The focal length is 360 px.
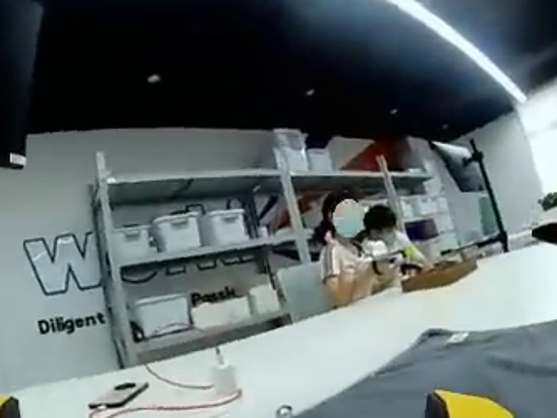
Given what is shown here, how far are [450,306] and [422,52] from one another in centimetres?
326.1

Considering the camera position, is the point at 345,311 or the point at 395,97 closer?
the point at 345,311

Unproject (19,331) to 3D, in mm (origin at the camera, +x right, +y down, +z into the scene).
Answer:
(-1844, 863, 1930)

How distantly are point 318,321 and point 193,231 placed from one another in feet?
4.459

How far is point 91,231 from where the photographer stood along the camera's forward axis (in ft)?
8.246

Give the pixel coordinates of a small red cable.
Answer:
(161, 408)

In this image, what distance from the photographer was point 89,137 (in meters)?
2.744

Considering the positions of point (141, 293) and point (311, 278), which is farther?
point (141, 293)

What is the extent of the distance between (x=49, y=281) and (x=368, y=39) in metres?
3.379

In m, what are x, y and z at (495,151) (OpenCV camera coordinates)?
(3.632, -1.022, 5.010)

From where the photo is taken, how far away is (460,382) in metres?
0.359

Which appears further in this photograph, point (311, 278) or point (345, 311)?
point (311, 278)

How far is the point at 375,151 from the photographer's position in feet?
16.116

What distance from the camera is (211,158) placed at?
338.4 cm

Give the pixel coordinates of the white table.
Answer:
(347,346)

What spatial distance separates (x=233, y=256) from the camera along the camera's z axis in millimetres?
3198

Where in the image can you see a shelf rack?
(194,263)

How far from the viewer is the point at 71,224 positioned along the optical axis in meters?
2.435

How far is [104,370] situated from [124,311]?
0.779 m

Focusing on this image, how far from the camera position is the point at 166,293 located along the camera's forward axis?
8.935 ft
